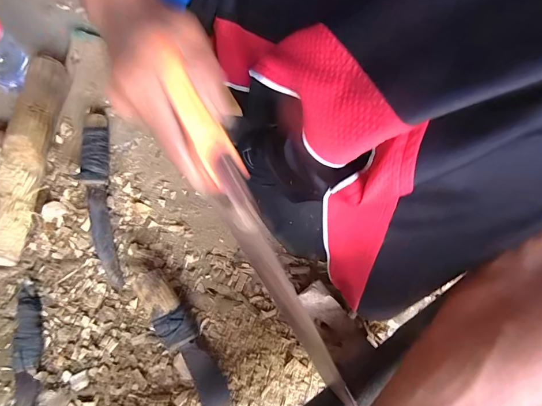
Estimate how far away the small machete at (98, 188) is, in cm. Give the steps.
Opposite edges: (96, 107), (113, 288)
True size ≈ 29.5 cm
Size in the image = √((113 − 96)² + (288 − 107)²) = 182 px
Focal length ≈ 320 px
Distance = focal length × true size ÷ size in the image = 320 × 29.5 ÷ 182 = 51.9 cm
